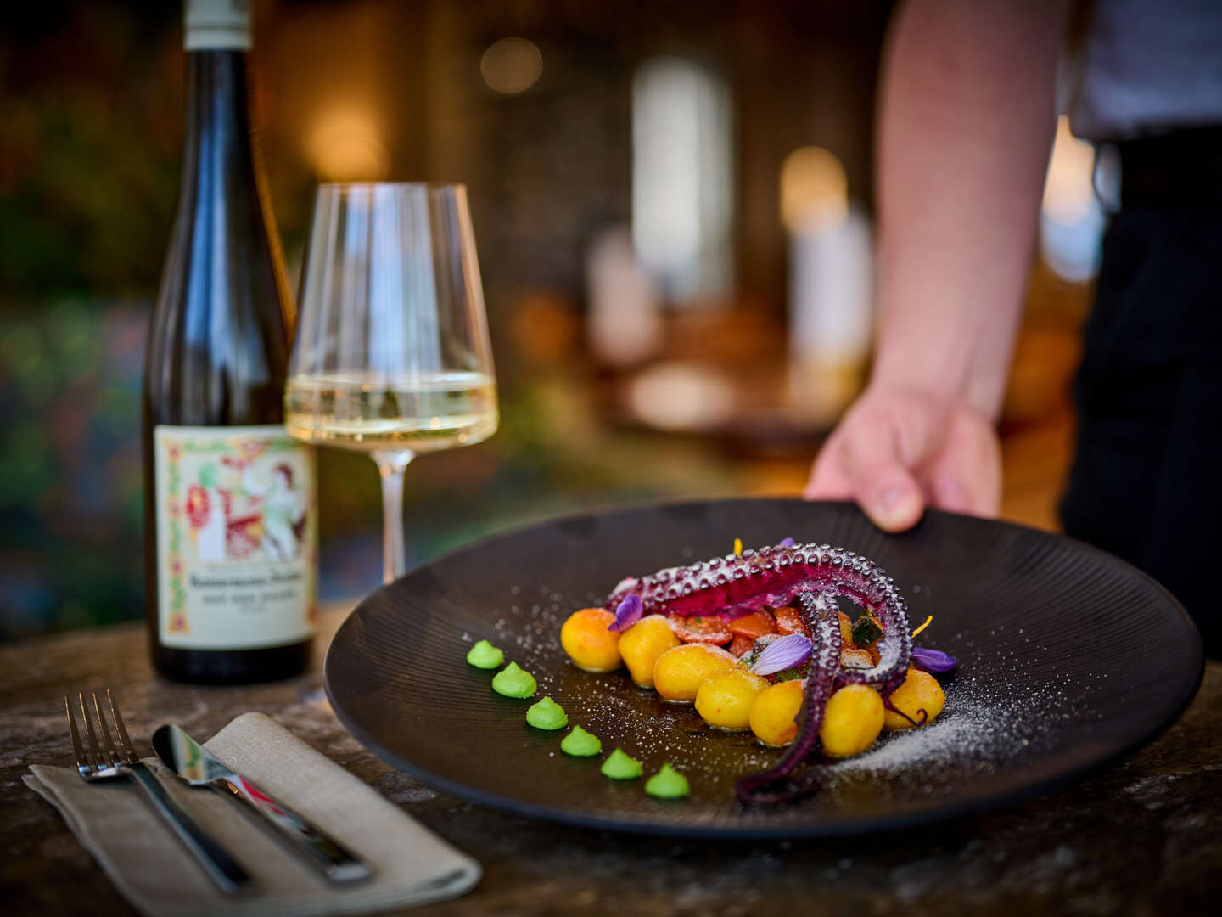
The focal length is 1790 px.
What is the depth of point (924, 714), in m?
0.653
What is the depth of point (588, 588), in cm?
82.5
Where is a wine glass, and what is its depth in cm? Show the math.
Position in the image: (391, 333)
Edge pixels: (391, 182), (391, 578)
Size in pixels = 578 - 182 = 396 px
Actual size ≈ 17.7 cm
Depth = focal length · actual size / size in pixels = 1790 · 17.7 / 396 = 80.0 cm
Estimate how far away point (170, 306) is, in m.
0.869
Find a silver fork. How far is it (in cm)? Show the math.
Position in the image: (149, 784)
Edge pixels: (64, 698), (242, 889)
Size in pixels = √((242 - 64)² + (889 - 698)²) = 261 px
Actual size ≈ 9.0 cm
Depth = focal length · actual size / size in pixels = 1790 · 9.0 / 261 = 61.7 cm
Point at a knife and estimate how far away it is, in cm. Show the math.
Position in the image: (260, 802)
Edge pixels: (153, 734), (366, 878)
Size in pixels = √((366 - 153)² + (878 - 734)²) = 257 px
Actual size ≈ 8.8 cm
Depth = focal length · actual size / size in pixels = 1790 · 8.8 / 257 = 61.3 cm
